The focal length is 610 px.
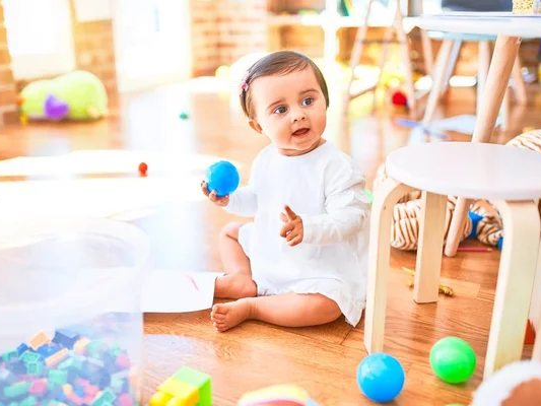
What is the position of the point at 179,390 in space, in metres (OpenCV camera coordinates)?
(-0.12, 0.25, 0.80)

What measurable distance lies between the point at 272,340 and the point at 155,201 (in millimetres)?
752

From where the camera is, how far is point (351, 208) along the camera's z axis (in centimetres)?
100

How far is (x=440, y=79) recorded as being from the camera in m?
2.27

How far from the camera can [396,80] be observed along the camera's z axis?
3.33 m

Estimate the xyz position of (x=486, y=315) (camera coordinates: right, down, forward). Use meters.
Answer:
(0.38, 0.20, 1.07)

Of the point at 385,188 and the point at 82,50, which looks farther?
the point at 82,50

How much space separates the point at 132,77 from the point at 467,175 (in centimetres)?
297

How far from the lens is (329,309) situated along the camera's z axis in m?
1.02

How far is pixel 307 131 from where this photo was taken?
3.35ft

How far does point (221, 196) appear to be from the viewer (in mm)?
1091

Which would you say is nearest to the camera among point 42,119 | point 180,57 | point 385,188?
point 385,188

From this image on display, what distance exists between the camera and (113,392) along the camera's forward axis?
2.55 ft

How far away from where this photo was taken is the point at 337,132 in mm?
2418

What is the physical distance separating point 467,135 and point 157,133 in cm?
121

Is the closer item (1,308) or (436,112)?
(1,308)

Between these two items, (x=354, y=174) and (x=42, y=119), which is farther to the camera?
(x=42, y=119)

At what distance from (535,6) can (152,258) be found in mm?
844

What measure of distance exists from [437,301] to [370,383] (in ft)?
1.12

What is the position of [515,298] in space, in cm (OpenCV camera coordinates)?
(31, 12, 77)

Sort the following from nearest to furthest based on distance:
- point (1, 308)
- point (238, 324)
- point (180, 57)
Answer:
point (1, 308) → point (238, 324) → point (180, 57)

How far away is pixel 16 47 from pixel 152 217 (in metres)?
1.70

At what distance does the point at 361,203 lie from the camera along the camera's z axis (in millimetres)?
1009
